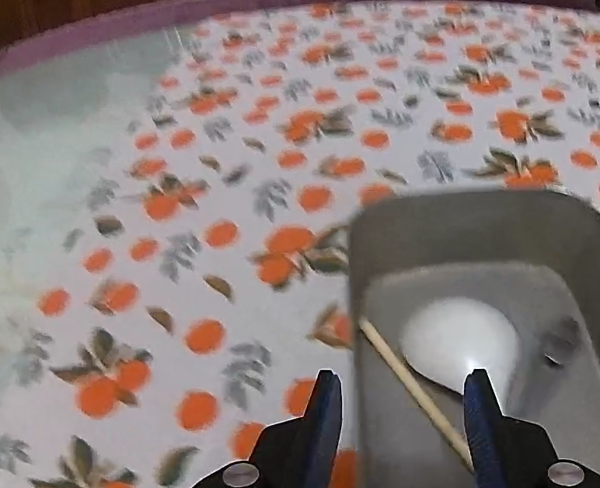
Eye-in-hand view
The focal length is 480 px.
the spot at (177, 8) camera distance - 105.3 centimetres
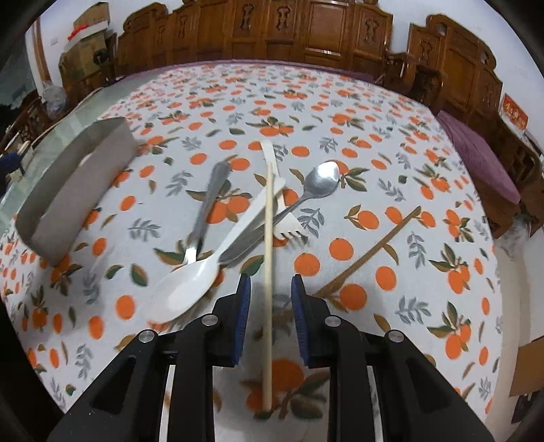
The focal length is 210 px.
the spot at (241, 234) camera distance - 16.5 centimetres
